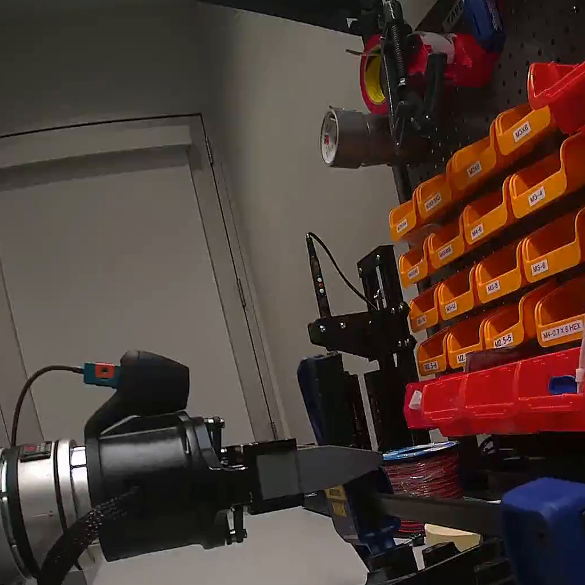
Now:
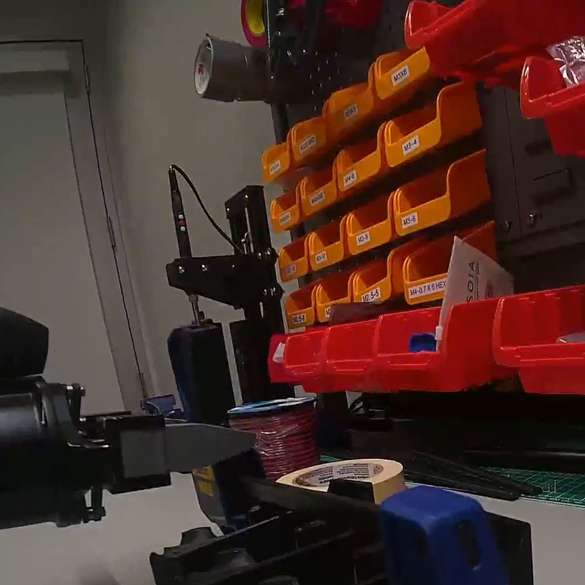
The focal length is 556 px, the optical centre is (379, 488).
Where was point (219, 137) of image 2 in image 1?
[338, 200]
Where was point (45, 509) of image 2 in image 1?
moved
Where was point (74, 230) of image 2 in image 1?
[208, 293]
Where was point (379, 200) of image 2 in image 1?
[507, 250]
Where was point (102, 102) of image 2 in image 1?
[225, 172]
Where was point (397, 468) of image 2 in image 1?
hidden
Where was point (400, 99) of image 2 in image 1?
[521, 152]
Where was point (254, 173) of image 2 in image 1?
[381, 233]
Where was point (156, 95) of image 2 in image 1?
[277, 162]
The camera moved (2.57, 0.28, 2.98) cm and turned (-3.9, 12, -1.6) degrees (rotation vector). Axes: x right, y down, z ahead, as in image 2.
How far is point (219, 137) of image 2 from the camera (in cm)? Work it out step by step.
Match in image 1: (338, 200)
Lens distortion: too large to triangulate
Depth by eye ≈ 132.0 cm
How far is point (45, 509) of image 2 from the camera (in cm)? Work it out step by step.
Match in image 1: it moved, so can't triangulate
Depth by eye ≈ 27.3 cm
